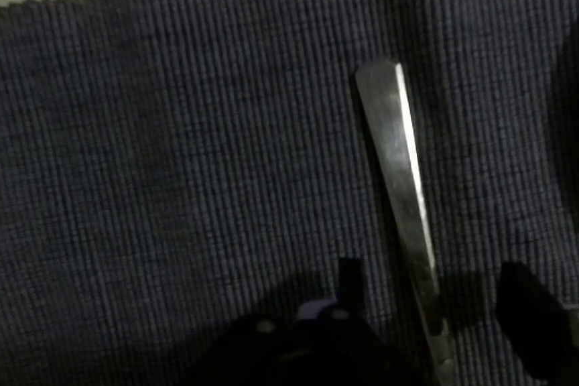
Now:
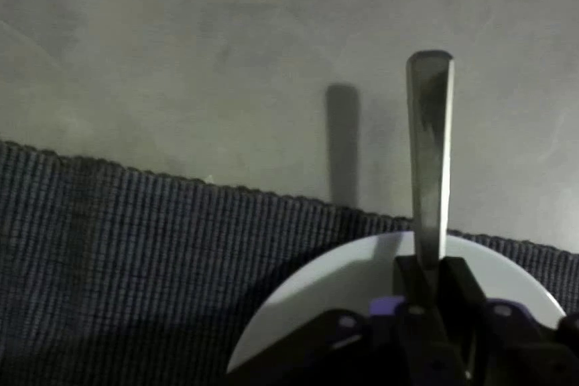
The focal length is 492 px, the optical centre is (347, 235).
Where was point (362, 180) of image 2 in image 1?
out of view
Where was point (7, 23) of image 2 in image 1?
out of view
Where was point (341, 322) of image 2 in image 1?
on the gripper
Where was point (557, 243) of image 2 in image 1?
out of view
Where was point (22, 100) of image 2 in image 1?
out of view
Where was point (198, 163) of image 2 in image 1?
out of view
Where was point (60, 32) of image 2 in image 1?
out of view
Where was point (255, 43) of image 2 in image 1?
out of view
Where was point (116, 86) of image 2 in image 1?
out of view
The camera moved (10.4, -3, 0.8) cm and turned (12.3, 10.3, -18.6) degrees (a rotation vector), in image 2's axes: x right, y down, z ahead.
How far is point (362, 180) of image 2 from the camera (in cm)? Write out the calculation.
In image 1: out of view, so can't triangulate
Depth by eye ~ 19.5 cm
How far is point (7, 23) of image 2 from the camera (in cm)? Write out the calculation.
In image 1: out of view, so can't triangulate
Depth by eye ~ 18.3 cm
